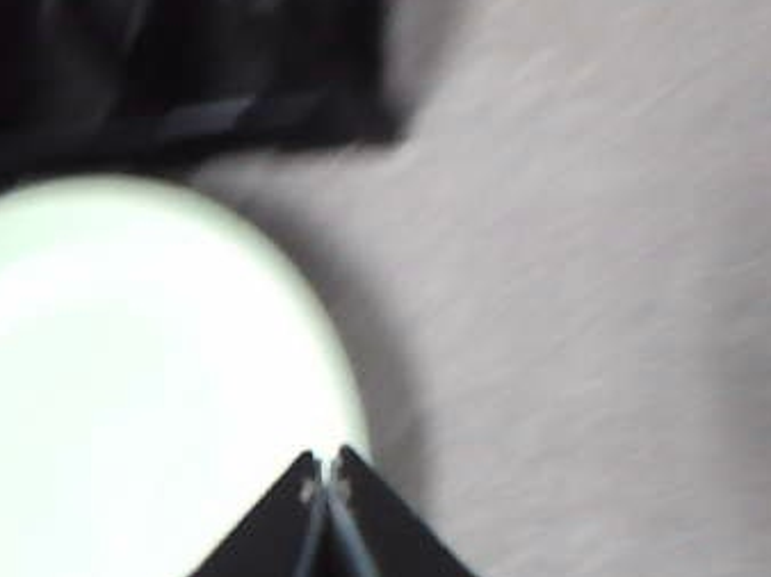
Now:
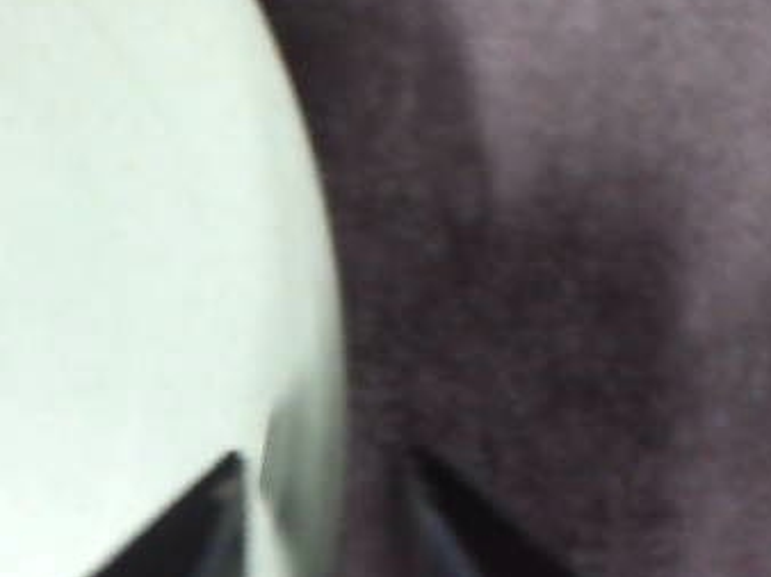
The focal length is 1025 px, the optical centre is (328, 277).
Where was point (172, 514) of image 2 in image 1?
on the gripper
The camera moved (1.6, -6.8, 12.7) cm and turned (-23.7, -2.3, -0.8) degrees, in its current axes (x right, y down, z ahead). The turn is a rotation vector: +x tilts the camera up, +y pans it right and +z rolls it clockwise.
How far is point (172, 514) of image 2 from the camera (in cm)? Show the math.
Same point in image 1: it moves with the camera, so can't triangulate
Depth by eye ≈ 10.9 cm
